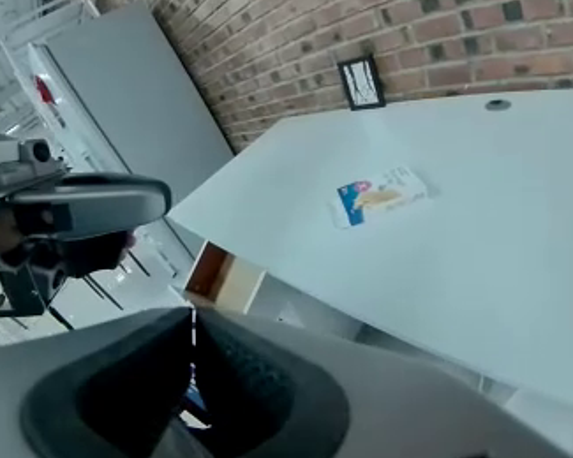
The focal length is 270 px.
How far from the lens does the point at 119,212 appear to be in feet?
0.47

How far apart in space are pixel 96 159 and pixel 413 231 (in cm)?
136.6

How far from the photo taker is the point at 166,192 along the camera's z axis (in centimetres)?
16.0

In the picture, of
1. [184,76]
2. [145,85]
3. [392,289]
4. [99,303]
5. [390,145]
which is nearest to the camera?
[392,289]

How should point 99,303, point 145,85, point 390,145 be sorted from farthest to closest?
point 99,303 > point 145,85 > point 390,145

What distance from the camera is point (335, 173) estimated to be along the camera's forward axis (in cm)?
60.2

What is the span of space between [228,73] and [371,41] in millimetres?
633

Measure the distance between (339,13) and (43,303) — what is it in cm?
88.1

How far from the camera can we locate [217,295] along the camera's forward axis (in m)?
0.88

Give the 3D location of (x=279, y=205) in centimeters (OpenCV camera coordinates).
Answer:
(-1.4, -5.2, 59.8)

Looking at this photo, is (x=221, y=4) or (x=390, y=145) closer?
(x=390, y=145)

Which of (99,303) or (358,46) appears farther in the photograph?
(99,303)

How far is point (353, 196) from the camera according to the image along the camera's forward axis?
48.1 centimetres

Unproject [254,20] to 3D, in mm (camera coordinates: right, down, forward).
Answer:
(-64, -714, 753)

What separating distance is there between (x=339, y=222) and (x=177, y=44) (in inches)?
47.08

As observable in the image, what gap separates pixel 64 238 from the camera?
0.13m

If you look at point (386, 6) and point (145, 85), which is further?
point (145, 85)

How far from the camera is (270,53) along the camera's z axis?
0.84m

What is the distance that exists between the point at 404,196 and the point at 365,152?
8.64 inches

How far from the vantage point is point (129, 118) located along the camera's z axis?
2.960 ft

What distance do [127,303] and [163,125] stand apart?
4.660 ft

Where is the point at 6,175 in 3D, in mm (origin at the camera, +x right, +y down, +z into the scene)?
(-184, -30, 110)

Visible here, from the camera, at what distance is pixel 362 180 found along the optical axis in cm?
54.7
